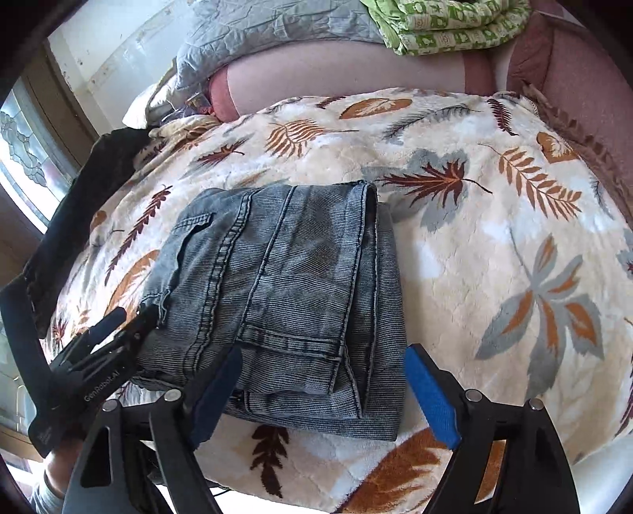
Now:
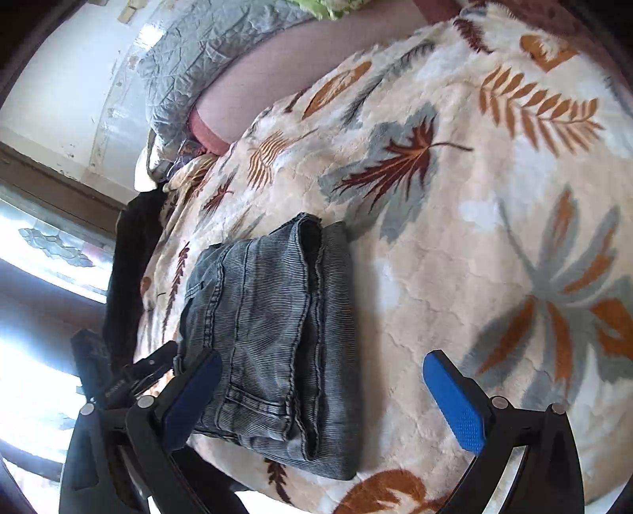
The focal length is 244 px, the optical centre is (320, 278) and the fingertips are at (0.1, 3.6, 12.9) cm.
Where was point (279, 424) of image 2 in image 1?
[323, 371]
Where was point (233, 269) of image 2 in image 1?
[265, 205]
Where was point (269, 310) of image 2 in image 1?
[313, 251]
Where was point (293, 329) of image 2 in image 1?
[345, 274]
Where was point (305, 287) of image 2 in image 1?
[359, 241]
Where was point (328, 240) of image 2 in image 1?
[381, 211]
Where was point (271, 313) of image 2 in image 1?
[315, 254]
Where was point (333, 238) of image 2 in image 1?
[385, 212]
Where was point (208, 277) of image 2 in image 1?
[224, 209]
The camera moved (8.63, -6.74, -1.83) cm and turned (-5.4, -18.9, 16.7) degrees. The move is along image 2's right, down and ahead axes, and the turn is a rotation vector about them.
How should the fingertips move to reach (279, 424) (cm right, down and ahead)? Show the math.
Match in image 1: (323, 371)
Lens distortion: significant, but it mostly cancels in the depth
Without the rotation = (323, 371) rotated by (5.4, 18.9, -16.7) degrees = (430, 335)
Disparity in x = 430 − 279 = 151 px
Pixels from centre = 430 − 320 = 110 px
Depth = (focal length × move right − pixels from centre × move ahead) / disparity = (244 × 8.63 − 110 × (-1.83)) / 151 = (2105.72 − (-201.3)) / 151 = 2307.02 / 151 = 15.3 cm
Right of the camera ≈ -3.0 cm
Down from the camera ≈ 10.6 cm
From the fingertips = (right, down, depth) − fingertips = (-3.0, 10.6, 15.3) − (0.1, 3.6, 12.9) = (-3.1, 7.0, 2.4) cm
Would the fingertips close on that exact spot? no
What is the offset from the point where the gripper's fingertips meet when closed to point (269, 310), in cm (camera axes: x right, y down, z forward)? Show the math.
Match in image 1: (313, 251)
Lens distortion: small
Without the rotation = (313, 251) rotated by (5.4, 18.9, -16.7) degrees = (384, 217)
Disparity in x = 384 − 269 = 115 px
Pixels from centre = 384 − 320 = 64 px
Depth = (focal length × move right − pixels from centre × move ahead) / disparity = (244 × 8.63 − 64 × (-1.83)) / 115 = (2105.72 − (-117.12)) / 115 = 2222.84 / 115 = 19.3 cm
Right of the camera ≈ -4.2 cm
Down from the camera ≈ 2.6 cm
From the fingertips = (right, down, depth) − fingertips = (-4.2, 2.6, 19.3) − (0.1, 3.6, 12.9) = (-4.3, -1.0, 6.4) cm
Would the fingertips close on that exact spot? no
